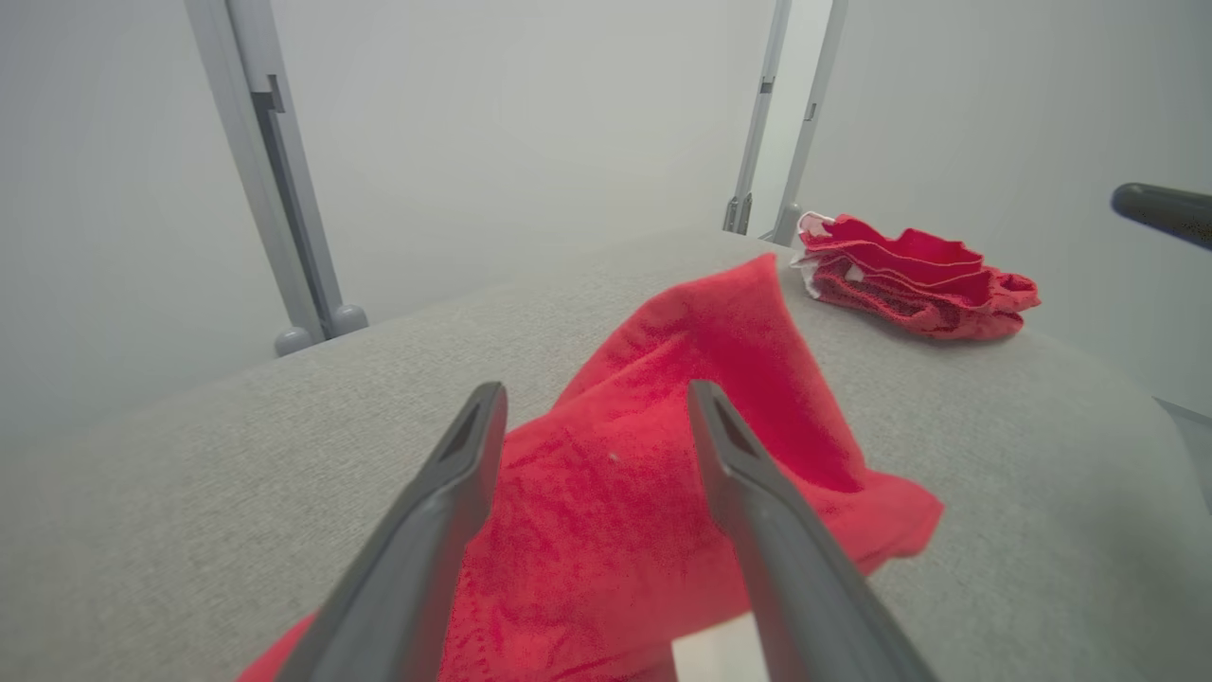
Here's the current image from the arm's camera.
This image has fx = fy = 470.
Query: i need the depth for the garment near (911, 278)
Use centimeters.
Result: 32.5 centimetres.
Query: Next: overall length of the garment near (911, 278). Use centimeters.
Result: 15.6 centimetres.
